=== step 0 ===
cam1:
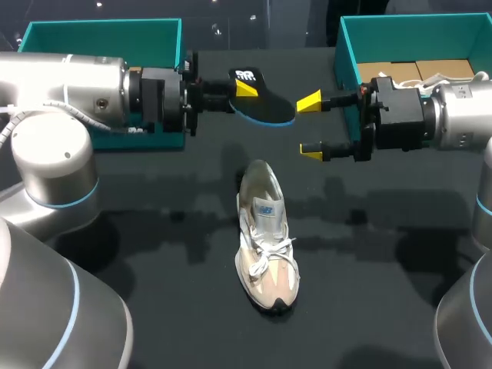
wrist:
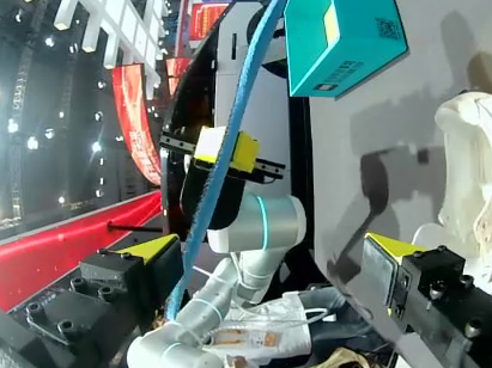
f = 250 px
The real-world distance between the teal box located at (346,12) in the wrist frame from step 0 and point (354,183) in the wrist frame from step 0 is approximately 1.4 feet.
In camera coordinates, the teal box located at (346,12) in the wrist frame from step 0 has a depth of 1.0 feet.
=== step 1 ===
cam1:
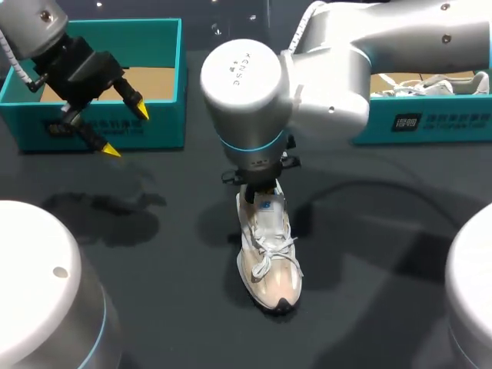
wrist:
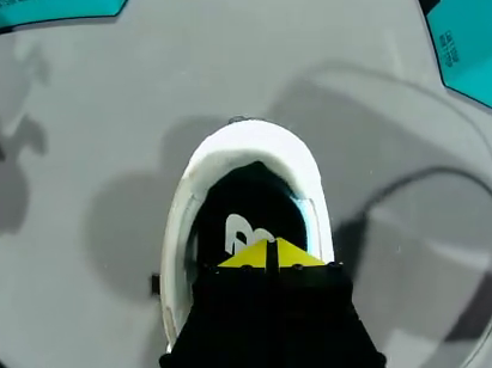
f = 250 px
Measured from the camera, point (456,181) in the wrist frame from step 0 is 0.6 feet away.
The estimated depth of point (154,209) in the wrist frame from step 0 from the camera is 21.1 feet.
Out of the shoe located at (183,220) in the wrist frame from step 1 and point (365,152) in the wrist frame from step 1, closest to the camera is the shoe located at (183,220) in the wrist frame from step 1.
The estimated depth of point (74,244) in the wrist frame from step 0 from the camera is 15.6 feet.
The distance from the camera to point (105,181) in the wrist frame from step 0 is 19.5 feet.
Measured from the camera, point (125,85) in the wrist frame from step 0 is 18.9 feet away.
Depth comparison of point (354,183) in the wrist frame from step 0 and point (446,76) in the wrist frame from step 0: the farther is point (354,183) in the wrist frame from step 0.
